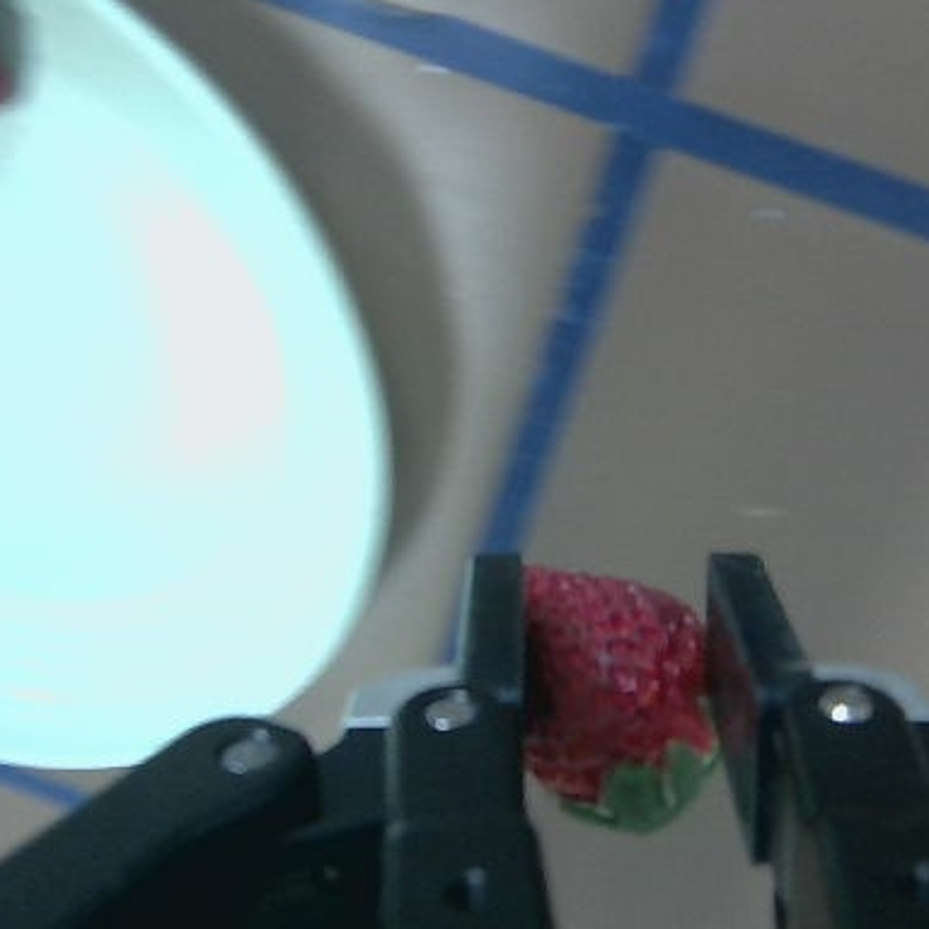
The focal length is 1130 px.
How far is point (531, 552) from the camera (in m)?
0.252
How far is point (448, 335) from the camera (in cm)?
23.3
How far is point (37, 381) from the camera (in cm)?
24.7
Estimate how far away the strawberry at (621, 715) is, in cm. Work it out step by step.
True size ≈ 3.3 cm
Edge pixels: (621, 579), (621, 828)
Apparent size = 828 - 579 = 249 px
Depth = focal length · true size / apparent size = 1130 · 3.3 / 249 = 15.0 cm
